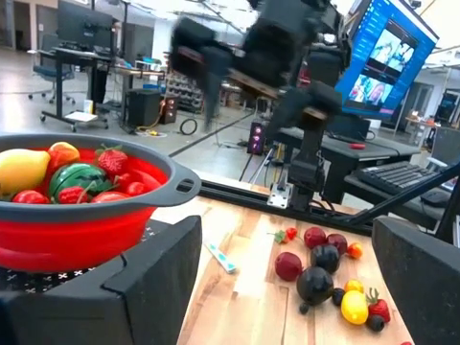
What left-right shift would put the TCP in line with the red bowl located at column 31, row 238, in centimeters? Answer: To line the gripper up with the red bowl, it needs to move 16.9 centimeters to the left.
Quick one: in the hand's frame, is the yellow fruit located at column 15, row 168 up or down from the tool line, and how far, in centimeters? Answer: The up/down offset of the yellow fruit located at column 15, row 168 from the tool axis, in the gripper's own frame, is 3.5 centimeters down.
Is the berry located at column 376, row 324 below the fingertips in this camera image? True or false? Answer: True.
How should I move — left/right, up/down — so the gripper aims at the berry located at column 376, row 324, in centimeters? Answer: Lining the jaws up with the berry located at column 376, row 324 requires a translation of 16.2 centimeters to the right and 31.1 centimeters down.
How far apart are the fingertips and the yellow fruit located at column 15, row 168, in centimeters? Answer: The distance from the fingertips to the yellow fruit located at column 15, row 168 is 29.6 centimeters.
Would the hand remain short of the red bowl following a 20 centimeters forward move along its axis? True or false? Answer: False.
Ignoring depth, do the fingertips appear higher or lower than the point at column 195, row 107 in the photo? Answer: In the photo, the fingertips appear lower than the point at column 195, row 107.
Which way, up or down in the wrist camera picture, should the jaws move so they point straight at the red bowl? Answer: In this camera frame, the fingers aim at the red bowl once they move down.
